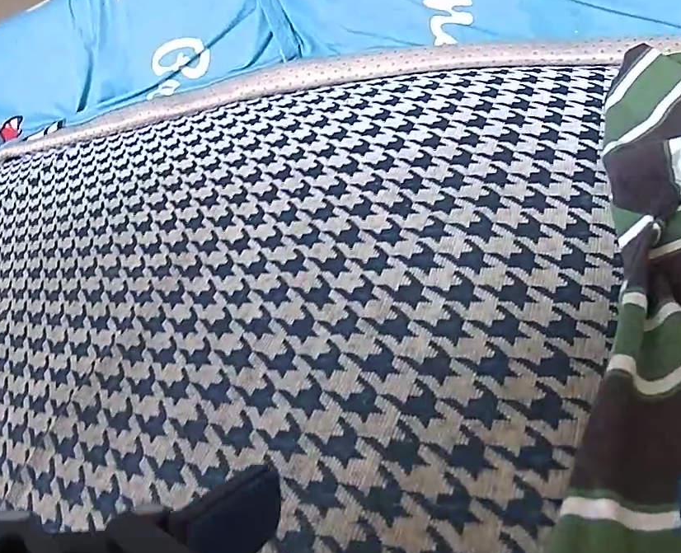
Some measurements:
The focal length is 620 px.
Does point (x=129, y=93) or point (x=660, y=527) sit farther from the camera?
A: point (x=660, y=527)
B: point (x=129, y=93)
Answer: B: point (x=129, y=93)
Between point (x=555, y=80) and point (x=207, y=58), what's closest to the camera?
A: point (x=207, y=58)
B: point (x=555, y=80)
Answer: B: point (x=555, y=80)
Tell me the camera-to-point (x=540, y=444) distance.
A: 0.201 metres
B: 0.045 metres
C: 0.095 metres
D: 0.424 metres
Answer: A: 0.201 metres
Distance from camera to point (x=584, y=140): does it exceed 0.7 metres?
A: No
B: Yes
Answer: A: No
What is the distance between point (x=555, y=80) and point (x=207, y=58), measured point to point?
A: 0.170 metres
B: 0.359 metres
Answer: B: 0.359 metres
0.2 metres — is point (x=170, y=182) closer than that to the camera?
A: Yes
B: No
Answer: B: No
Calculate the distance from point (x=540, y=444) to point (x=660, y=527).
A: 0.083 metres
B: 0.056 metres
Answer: B: 0.056 metres
